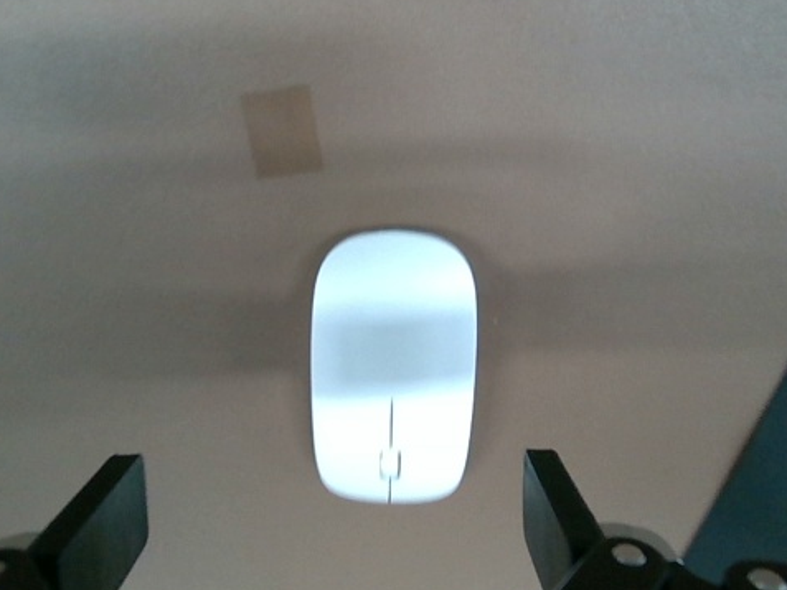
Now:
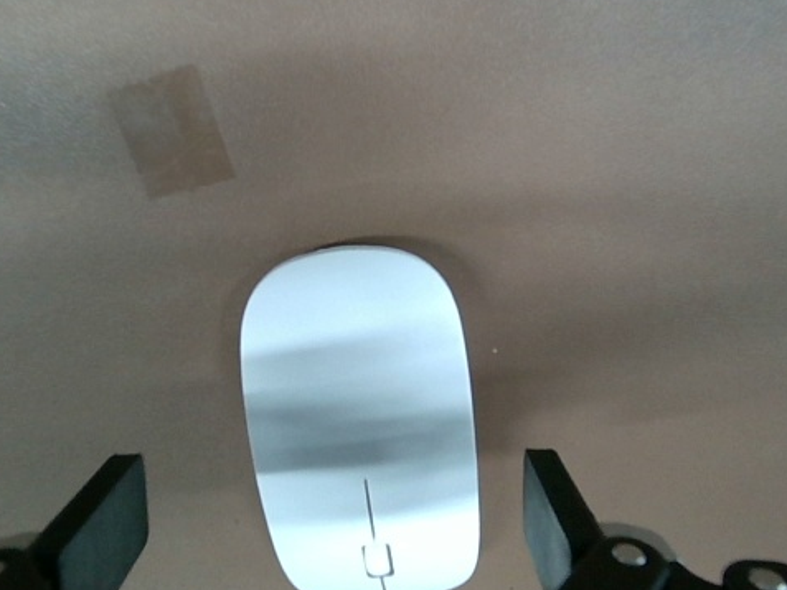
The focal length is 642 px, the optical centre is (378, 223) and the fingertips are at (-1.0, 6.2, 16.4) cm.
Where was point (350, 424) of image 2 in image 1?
[387, 359]
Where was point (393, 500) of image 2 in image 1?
[410, 416]
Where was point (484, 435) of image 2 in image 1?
[481, 381]
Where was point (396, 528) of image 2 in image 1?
[408, 438]
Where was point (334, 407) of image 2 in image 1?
[375, 348]
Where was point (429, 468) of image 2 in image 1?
[439, 398]
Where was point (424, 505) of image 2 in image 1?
[432, 423]
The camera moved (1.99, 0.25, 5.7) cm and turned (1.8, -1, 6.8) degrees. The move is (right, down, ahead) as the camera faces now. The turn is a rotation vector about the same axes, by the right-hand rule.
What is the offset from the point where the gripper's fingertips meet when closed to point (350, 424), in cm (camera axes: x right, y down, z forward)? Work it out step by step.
Match in image 1: (387, 359)
Lens distortion: small
Corrected for the turn = (387, 359) rotated by (-1.8, 1, -6.8) degrees = (416, 378)
Disparity in x = 416 − 350 = 66 px
Pixels from centre = 416 − 378 = 38 px
Depth = (focal length × move right − pixels from centre × move ahead) / disparity = (642 × 1.99 − 38 × 5.7) / 66 = (1277.58 − 216.6) / 66 = 1060.98 / 66 = 16.1 cm
Right of the camera = (x − centre x) × depth / focal length = (350 − 378) × 16.1 / 642 = -0.7 cm
Down from the camera = (y − centre y) × depth / focal length = (424 − 223) × 16.1 / 642 = 5.0 cm
Offset = (right, down, depth) − fingertips = (-0.7, 5.0, 16.1) − (-1.0, 6.2, 16.4) = (0.3, -1.2, -0.3) cm
Would the fingertips close on that exact spot? maybe
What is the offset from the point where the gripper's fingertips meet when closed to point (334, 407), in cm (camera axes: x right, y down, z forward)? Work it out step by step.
Match in image 1: (375, 348)
Lens distortion: small
Corrected for the turn = (375, 348) rotated by (-1.8, 1, -6.8) degrees = (402, 368)
Disparity in x = 402 − 334 = 68 px
Pixels from centre = 402 − 378 = 24 px
Depth = (focal length × move right − pixels from centre × move ahead) / disparity = (642 × 1.99 − 24 × 5.7) / 68 = (1277.58 − 136.8) / 68 = 1140.78 / 68 = 16.8 cm
Right of the camera = (x − centre x) × depth / focal length = (334 − 378) × 16.8 / 642 = -1.2 cm
Down from the camera = (y − centre y) × depth / focal length = (407 − 223) × 16.8 / 642 = 4.8 cm
Offset = (right, down, depth) − fingertips = (-1.2, 4.8, 16.8) − (-1.0, 6.2, 16.4) = (-0.2, -1.4, 0.4) cm
Would the fingertips close on that exact spot? maybe
